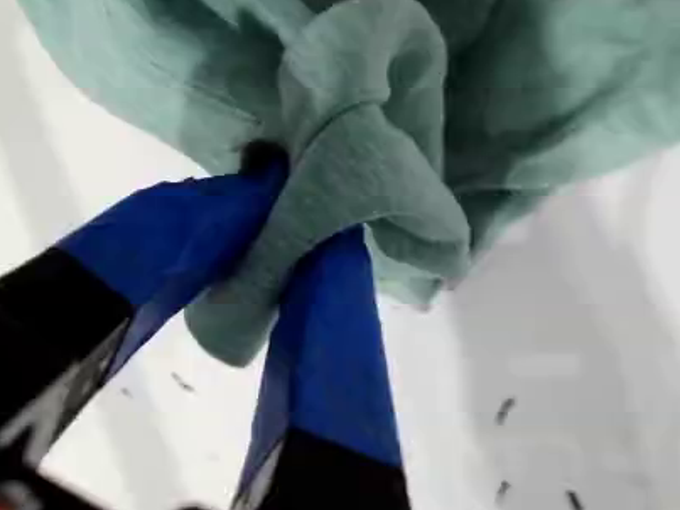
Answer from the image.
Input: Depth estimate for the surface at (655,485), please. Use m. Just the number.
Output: 0.259
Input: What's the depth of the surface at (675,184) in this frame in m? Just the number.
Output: 0.220
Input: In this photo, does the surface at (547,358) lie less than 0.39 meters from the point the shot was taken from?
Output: Yep.
